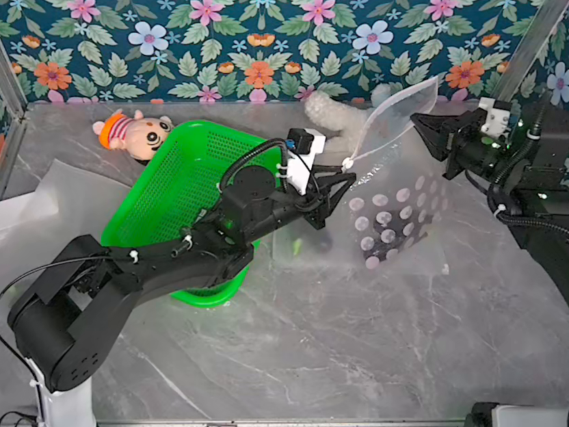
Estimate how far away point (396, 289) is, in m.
0.927
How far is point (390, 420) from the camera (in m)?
0.810
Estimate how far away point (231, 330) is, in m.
0.886
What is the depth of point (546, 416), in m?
0.554
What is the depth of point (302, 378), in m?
0.834
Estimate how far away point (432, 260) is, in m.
0.973
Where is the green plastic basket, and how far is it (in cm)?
(178, 180), 106.0 cm
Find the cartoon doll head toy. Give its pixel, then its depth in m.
(143, 138), 1.057 m
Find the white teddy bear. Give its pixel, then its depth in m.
(331, 118), 1.069 m
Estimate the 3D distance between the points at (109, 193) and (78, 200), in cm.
6.5
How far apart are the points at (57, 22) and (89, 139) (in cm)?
26.4
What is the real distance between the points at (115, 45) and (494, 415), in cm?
97.0
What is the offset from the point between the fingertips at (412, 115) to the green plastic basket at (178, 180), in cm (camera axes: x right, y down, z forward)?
-39.9, 11.8, 26.7
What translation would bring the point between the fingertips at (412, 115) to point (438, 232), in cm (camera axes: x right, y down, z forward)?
11.5, 21.4, 17.9
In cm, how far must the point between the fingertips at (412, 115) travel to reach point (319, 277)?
35.0
